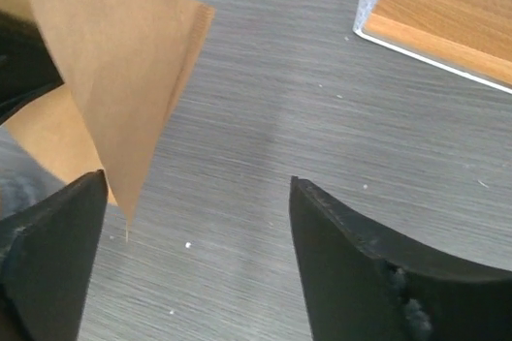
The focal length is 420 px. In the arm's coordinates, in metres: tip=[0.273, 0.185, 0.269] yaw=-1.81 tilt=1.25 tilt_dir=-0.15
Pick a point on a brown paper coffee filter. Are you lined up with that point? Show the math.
Brown paper coffee filter: pixel (91, 22)
Spot straight below the gripper: (275, 250)
Offset right in the image ~ -0.026 m
Offset up in the image ~ 0.047 m
Image right, in the arm's axes = (cos(yaw), sin(yaw)) = (cos(-1.81), sin(-1.81)) = (-0.237, -0.972)
Image up, in the arm's axes = (-sin(yaw), cos(yaw)) = (0.972, -0.237)
Move = offset right * image right + offset up * image up = -0.026 * (-0.237, -0.972) + 0.047 * (0.972, -0.237) = (0.052, 0.014) m
New position = tip + move = (0.273, 0.185) + (0.052, 0.014) = (0.325, 0.199) m
Length of the move = sqrt(0.052**2 + 0.014**2) = 0.054 m
Lined up (within 0.02 m)? 0.054 >= 0.02, so no
